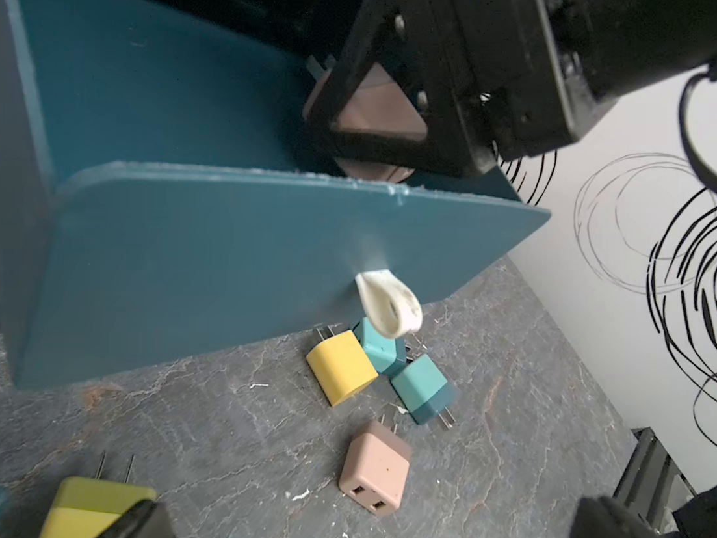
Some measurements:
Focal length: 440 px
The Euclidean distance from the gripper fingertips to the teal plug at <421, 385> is 11.3 in.
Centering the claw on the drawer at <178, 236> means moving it 1.3 in left and 2.3 in up.
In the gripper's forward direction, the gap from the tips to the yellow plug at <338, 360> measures 8.1 in.
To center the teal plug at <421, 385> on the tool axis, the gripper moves 1.7 in right and 6.5 in down.
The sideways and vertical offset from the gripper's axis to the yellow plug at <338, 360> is 1.0 in left and 4.7 in down.
